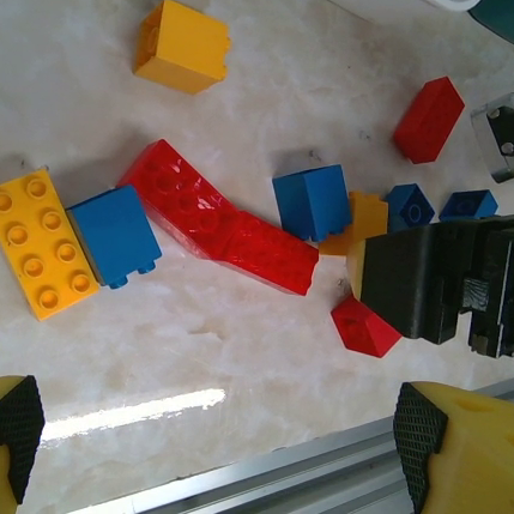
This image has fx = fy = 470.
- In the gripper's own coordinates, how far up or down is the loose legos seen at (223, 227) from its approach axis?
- 4 cm down
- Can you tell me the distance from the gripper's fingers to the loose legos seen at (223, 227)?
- roughly 17 cm
